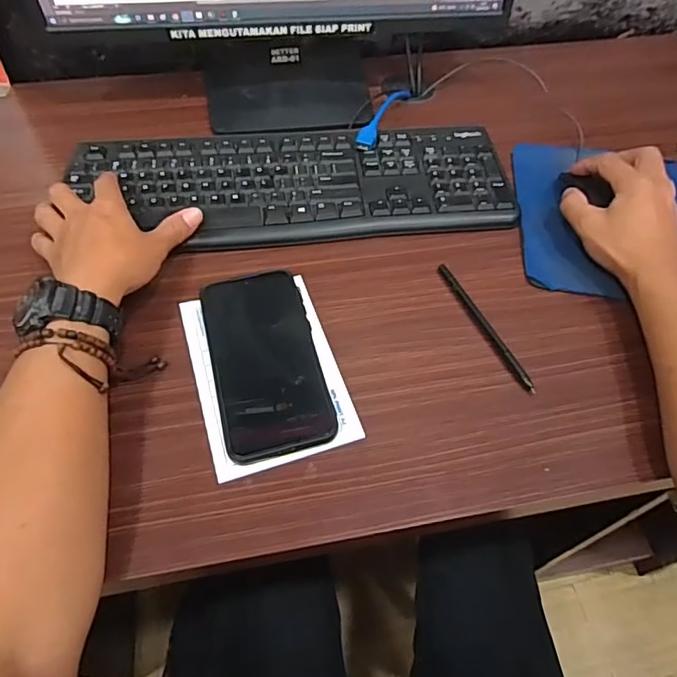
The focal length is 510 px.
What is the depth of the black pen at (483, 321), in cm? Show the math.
Edge pixels: (438, 265), (533, 393)
True size parallel to the image plane: about 13.3 cm
Size in pixels = sqrt((533 - 438)^2 + (393 - 265)^2) = 159 px
Depth = focal length * true size / size in pixels = 510 * 13.3 / 159 = 42.7 cm
